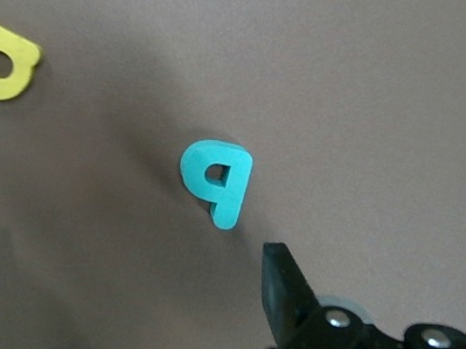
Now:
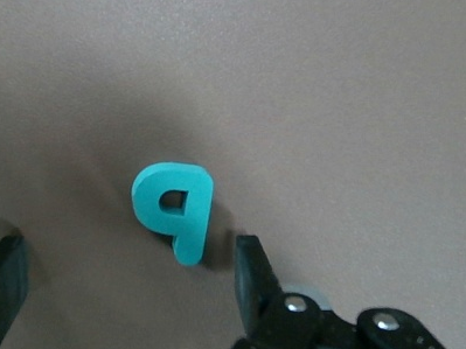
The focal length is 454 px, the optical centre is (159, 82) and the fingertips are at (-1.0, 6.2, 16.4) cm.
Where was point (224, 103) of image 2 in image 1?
[268, 94]
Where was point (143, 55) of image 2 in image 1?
[202, 46]
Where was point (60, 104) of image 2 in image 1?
[127, 81]
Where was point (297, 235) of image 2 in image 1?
[317, 214]
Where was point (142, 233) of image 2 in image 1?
[187, 196]
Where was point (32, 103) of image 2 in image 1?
[103, 78]
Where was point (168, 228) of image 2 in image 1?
[210, 196]
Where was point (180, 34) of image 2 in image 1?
[236, 30]
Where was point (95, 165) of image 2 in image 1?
[152, 135]
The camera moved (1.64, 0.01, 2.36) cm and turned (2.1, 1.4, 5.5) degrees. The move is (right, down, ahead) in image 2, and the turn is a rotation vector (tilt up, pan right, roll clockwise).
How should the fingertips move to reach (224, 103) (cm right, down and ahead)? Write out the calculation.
In image 1: (268, 94)
Lens distortion: small
Corrected for the turn = (268, 94) rotated by (-2.1, -1.4, -5.5) degrees = (258, 101)
Shift in x = 258 - 224 = 34 px
Pixels from centre = 258 - 159 = 99 px
Depth = (focal length · move right - pixels from centre · move ahead) / shift = (454 · 1.64 - 99 · 2.36) / 34 = (744.56 - 233.64) / 34 = 510.92 / 34 = 15.0 cm
Right of the camera = (x - centre x) · depth / focal length = (224 - 159) · 15.0 / 454 = 2.1 cm
Down from the camera = (y - centre y) · depth / focal length = (103 - 82) · 15.0 / 454 = 0.7 cm
From the fingertips = (right, down, depth) - fingertips = (2.1, 0.7, 15.0) - (-1.0, 6.2, 16.4) = (3.1, -5.5, -1.4) cm
Is that point where the fingertips would close? no
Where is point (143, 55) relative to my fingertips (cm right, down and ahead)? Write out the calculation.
In image 1: (202, 46)
Lens distortion: small
Corrected for the turn = (202, 46) rotated by (-2.1, -1.4, -5.5) degrees = (188, 59)
Shift in x = 188 - 143 = 45 px
Pixels from centre = 188 - 159 = 29 px
Depth = (focal length · move right - pixels from centre · move ahead) / shift = (454 · 1.64 - 29 · 2.36) / 45 = (744.56 - 68.44) / 45 = 676.12 / 45 = 15.0 cm
Right of the camera = (x - centre x) · depth / focal length = (143 - 159) · 15.0 / 454 = -0.5 cm
Down from the camera = (y - centre y) · depth / focal length = (55 - 82) · 15.0 / 454 = -0.9 cm
From the fingertips = (right, down, depth) - fingertips = (-0.5, -0.9, 15.0) - (-1.0, 6.2, 16.4) = (0.5, -7.1, -1.4) cm
Is that point where the fingertips would close? no
